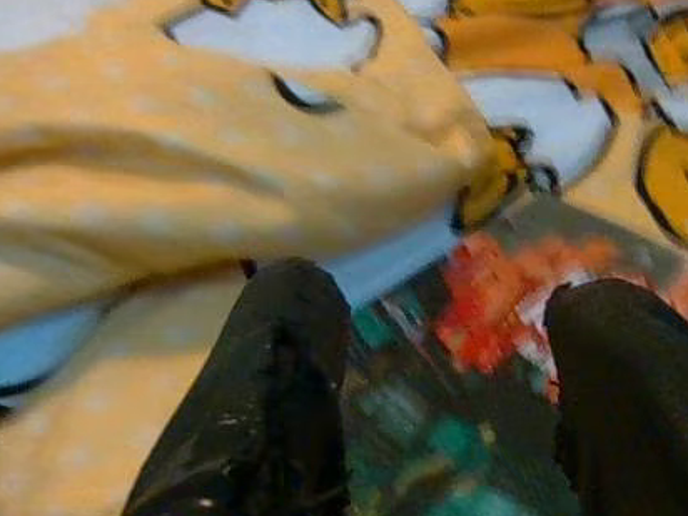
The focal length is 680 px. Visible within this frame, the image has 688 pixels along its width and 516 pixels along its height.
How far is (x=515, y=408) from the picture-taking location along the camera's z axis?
25.7 cm

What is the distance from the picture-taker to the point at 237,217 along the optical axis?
0.293 meters

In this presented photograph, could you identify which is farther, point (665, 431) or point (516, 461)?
point (516, 461)

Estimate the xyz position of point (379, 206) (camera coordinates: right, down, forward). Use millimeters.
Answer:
(17, -23, 312)

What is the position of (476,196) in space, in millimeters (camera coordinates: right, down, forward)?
(71, -32, 353)

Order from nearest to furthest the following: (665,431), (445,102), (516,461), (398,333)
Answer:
(665,431) < (516,461) < (398,333) < (445,102)

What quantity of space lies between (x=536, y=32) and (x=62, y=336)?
0.393m

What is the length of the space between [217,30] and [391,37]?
112 millimetres

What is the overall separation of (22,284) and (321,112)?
0.146 meters

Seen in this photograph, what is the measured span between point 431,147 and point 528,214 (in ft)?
0.202

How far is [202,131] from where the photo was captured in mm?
297

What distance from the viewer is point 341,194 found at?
30.4cm

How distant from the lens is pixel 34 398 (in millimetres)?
305

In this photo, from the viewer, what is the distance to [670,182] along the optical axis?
35.4 centimetres

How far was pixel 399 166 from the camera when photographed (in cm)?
31.6

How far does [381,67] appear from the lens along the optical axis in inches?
15.97

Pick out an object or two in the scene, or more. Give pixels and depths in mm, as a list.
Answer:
- book (525, 396): 260 mm

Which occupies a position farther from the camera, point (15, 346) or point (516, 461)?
point (15, 346)
